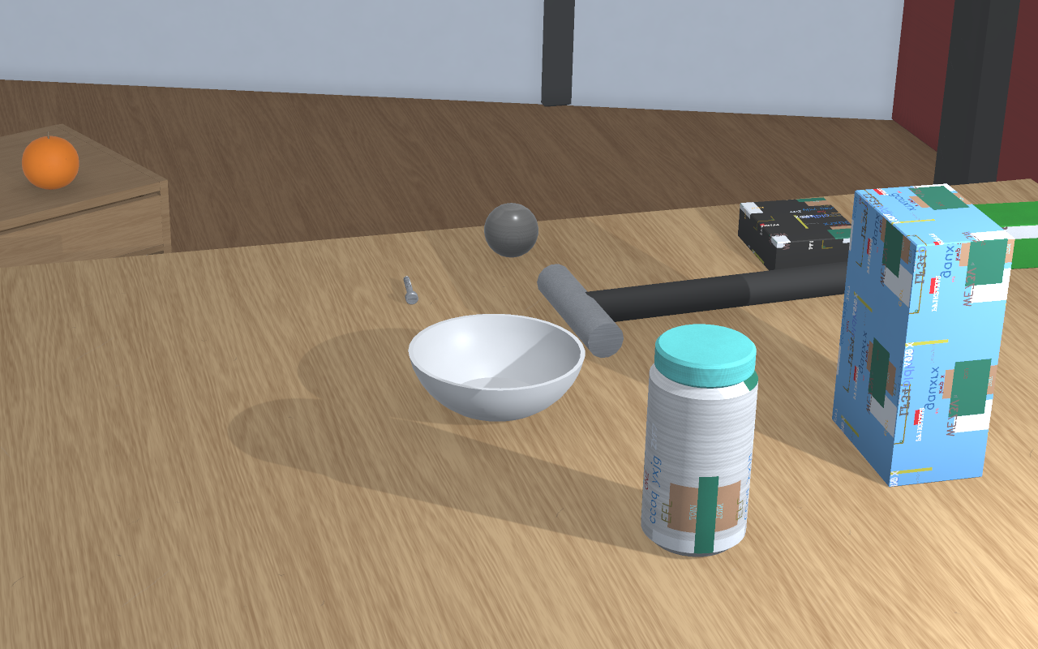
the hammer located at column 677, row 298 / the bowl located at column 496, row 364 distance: 0.17 metres.
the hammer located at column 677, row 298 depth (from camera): 1.45 metres.
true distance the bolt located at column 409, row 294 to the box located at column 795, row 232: 0.31 metres.
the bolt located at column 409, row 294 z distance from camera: 1.47 metres.
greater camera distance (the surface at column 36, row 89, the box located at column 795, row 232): The surface at column 36, row 89.
